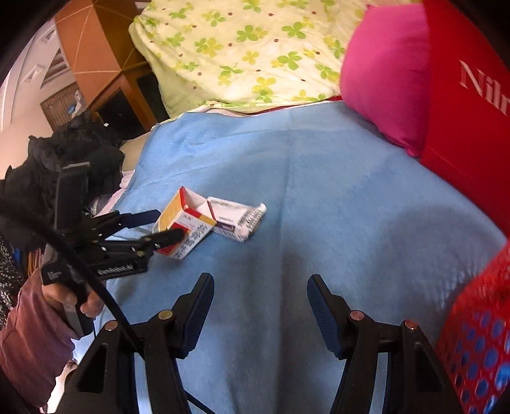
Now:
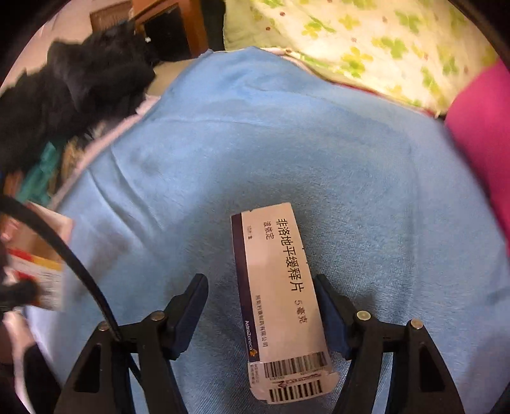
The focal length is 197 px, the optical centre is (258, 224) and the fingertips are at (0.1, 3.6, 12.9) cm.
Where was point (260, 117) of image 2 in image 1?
[203, 162]
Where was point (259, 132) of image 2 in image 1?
[205, 171]
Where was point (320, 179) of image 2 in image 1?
[250, 187]
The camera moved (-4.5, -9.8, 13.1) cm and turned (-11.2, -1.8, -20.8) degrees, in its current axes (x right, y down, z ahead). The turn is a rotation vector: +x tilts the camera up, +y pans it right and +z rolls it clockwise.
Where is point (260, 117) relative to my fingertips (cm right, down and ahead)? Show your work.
In image 1: (203, 162)
Lens distortion: too large to triangulate
Estimated depth ~ 25.5 cm
Right of the camera ~ 0.3 cm
Down from the camera ~ -15.5 cm
From the fingertips = (right, down, depth) - fingertips = (0.3, -15.5, 25.5) - (0.1, 3.6, 12.9) = (0.2, -19.1, 12.6) cm
Is that point where the fingertips would close? no
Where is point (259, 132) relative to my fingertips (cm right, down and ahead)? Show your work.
In image 1: (205, 171)
Lens distortion: too large to triangulate
Estimated depth ~ 23.0 cm
Right of the camera ~ 0.2 cm
Down from the camera ~ -11.8 cm
From the fingertips = (right, down, depth) - fingertips = (0.2, -11.8, 23.0) - (0.1, 3.6, 12.9) = (0.1, -15.4, 10.1) cm
Is that point where the fingertips would close? no
